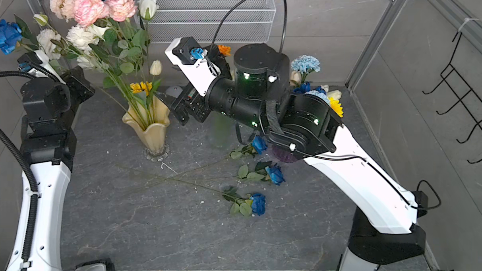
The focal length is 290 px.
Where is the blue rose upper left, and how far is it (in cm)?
(253, 203), 86.3 cm
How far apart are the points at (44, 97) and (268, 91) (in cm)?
37.2
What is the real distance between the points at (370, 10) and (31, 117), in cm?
107.8
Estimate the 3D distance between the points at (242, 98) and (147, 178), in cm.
65.3
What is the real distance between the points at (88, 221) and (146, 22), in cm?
61.5
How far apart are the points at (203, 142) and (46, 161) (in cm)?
63.1
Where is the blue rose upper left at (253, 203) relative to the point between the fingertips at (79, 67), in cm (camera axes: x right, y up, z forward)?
45.4, -38.3, 16.1
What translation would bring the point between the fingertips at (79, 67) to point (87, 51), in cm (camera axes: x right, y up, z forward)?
0.0, 4.9, 5.3
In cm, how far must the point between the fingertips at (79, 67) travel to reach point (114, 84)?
12.1
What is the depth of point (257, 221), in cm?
87.1
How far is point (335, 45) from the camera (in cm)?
111.9
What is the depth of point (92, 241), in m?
0.84
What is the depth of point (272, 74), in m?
0.36
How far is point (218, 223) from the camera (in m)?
0.87
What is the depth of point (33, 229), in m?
0.42
